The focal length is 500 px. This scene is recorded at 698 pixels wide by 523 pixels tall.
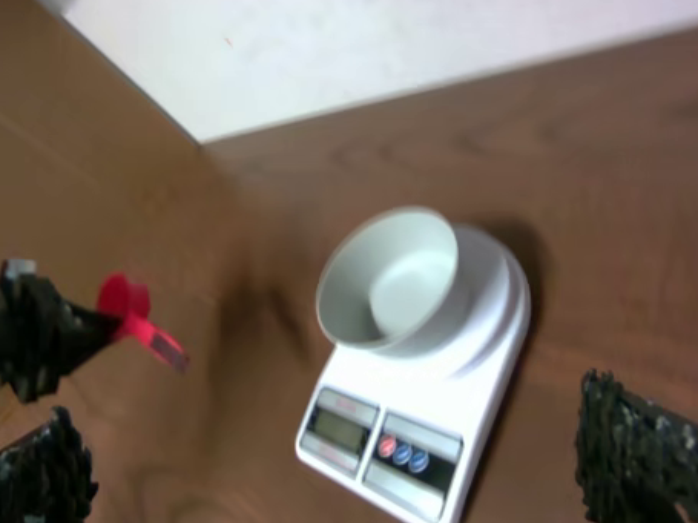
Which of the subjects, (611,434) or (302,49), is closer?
(611,434)

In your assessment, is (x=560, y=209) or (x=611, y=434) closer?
(x=611, y=434)

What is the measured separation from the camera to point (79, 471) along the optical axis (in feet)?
0.30

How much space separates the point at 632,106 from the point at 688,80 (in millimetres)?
40

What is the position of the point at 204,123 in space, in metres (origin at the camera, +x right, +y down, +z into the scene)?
(-0.292, -0.279, 0.988)

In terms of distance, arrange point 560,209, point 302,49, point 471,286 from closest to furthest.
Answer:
point 471,286
point 560,209
point 302,49

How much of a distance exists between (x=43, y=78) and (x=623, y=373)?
1.00 meters

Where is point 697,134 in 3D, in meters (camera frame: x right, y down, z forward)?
(0.255, -0.093, 0.381)

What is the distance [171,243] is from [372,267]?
1.802 ft

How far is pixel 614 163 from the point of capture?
1.345 ft

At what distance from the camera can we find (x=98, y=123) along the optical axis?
3.076 ft

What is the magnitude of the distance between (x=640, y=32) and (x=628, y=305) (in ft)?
0.93

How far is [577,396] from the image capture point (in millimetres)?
324

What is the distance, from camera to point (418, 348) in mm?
340

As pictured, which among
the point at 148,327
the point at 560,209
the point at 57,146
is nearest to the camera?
the point at 560,209

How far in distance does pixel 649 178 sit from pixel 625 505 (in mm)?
369

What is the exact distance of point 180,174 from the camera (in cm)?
103.9

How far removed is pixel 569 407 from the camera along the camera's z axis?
32.2cm

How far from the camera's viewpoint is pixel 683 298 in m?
0.32

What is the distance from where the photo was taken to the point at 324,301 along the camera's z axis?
392 mm

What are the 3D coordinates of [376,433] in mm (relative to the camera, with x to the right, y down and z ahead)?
(20, 127, 370)

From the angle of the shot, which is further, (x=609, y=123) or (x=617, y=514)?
(x=609, y=123)

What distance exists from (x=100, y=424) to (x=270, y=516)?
36.3 centimetres
